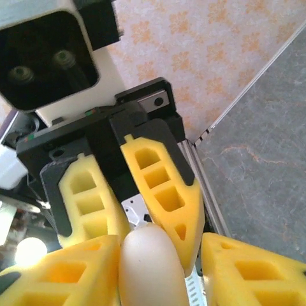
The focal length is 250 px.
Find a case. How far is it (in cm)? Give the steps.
Pixel: (147, 268)
Edges: (120, 264), (180, 264)
Span in the image = 180 - 120 = 60 px
Real span ~ 1.9 cm
Depth = focal length * real span / span in the image = 250 * 1.9 / 60 = 7.9 cm
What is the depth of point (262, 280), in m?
0.060
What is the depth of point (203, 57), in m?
0.656
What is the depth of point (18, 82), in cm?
10.0
